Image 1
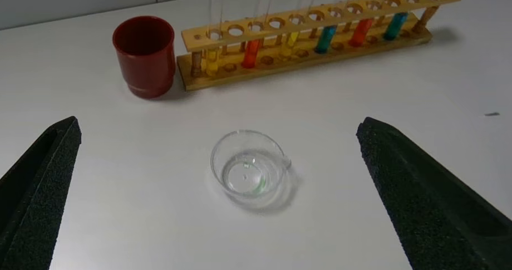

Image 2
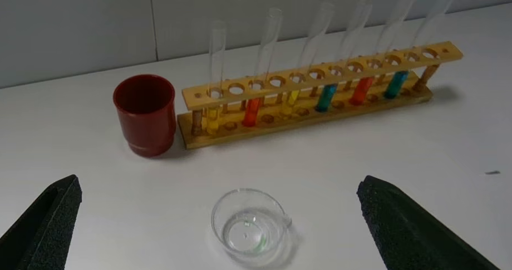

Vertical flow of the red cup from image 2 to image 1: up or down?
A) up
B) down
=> A) up
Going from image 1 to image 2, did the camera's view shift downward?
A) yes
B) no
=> B) no
